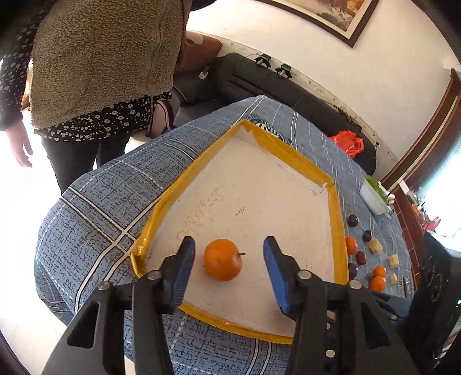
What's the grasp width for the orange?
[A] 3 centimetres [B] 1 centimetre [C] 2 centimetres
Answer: [A] 3 centimetres
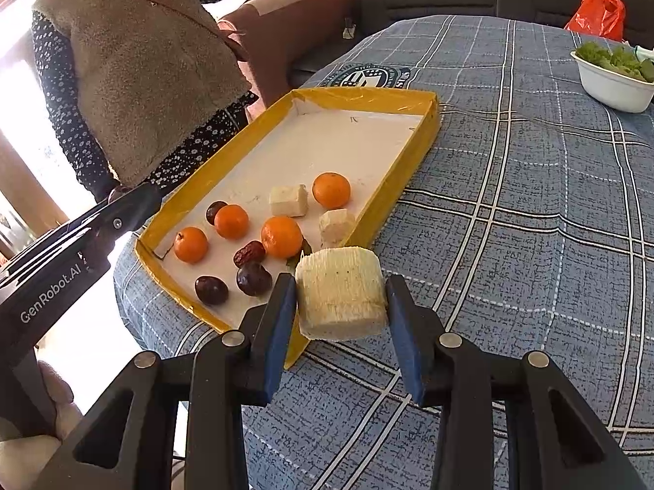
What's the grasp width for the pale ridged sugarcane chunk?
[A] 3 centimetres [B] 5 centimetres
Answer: [A] 3 centimetres
